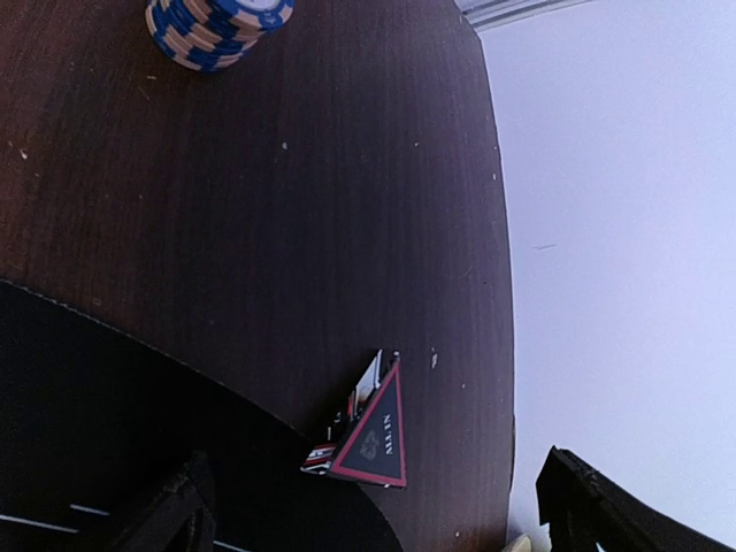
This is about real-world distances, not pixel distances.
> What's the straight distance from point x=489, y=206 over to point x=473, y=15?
Estimated: 28.2 centimeters.
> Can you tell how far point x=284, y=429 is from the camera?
Around 12.2 centimeters.
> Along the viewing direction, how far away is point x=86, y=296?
About 7.7 centimeters.
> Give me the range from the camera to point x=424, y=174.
23.1 centimeters.
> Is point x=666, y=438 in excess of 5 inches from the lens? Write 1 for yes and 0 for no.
1
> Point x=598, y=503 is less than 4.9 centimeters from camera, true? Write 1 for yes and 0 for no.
0
